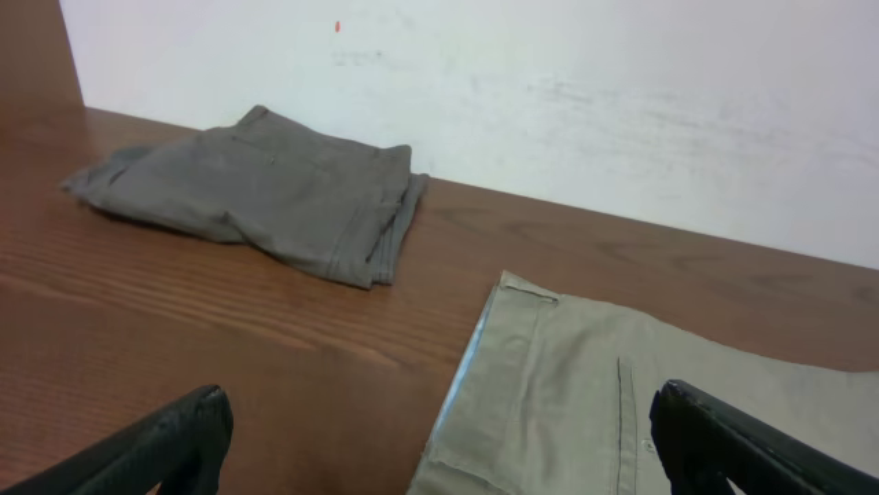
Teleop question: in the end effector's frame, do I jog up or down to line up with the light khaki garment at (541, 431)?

It's down.

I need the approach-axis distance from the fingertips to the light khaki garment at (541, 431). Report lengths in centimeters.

Roughly 13.9 cm.

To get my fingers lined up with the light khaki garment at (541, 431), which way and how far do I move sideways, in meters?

Should be 0.065 m to the right.

